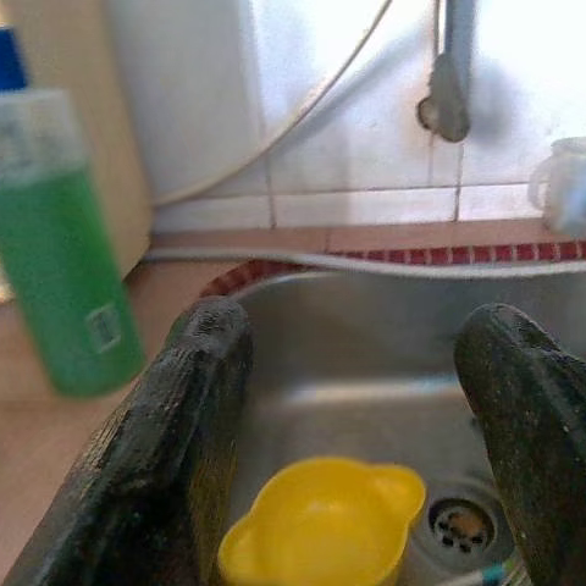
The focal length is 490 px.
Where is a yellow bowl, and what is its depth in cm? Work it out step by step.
Pixel: (322, 524)
Edges: (238, 521), (415, 521)
Size in the image = 415 − 238 = 177 px
Actual size ≈ 11.7 cm
Depth = focal length × actual size / size in the image = 490 × 11.7 / 177 = 32.4 cm
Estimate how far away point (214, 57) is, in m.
0.436
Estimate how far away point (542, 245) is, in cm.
44.5
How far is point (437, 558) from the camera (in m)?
0.359
